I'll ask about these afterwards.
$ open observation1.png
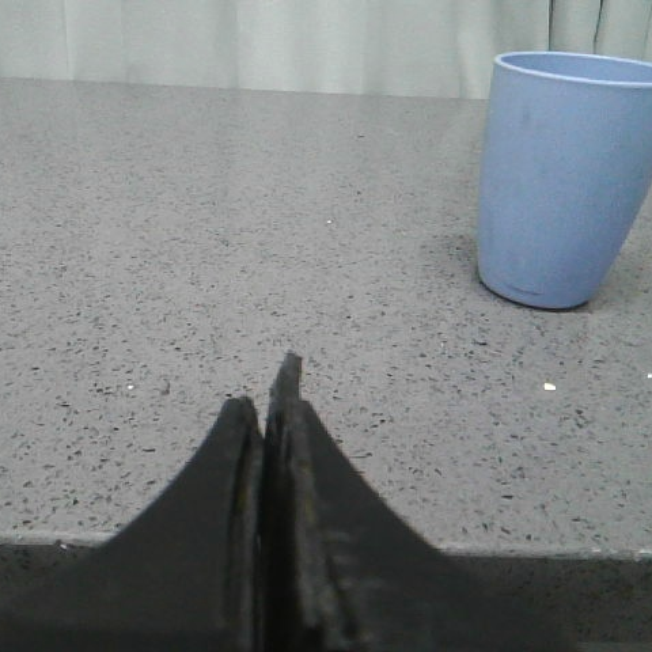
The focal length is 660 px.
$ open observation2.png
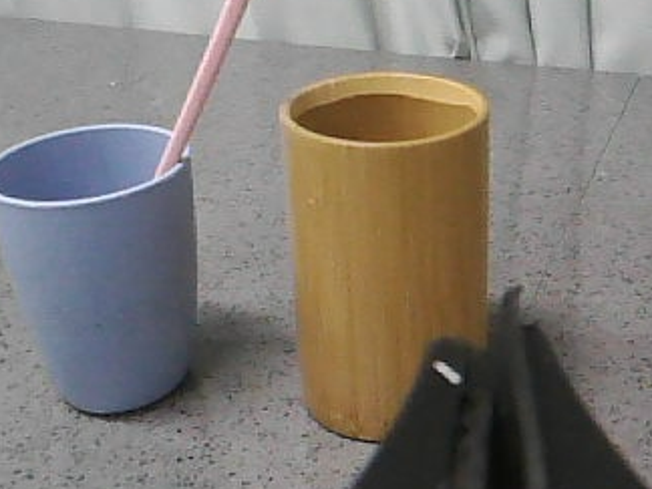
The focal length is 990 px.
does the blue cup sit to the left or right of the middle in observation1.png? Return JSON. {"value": "right"}
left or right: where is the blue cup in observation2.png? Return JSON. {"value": "left"}
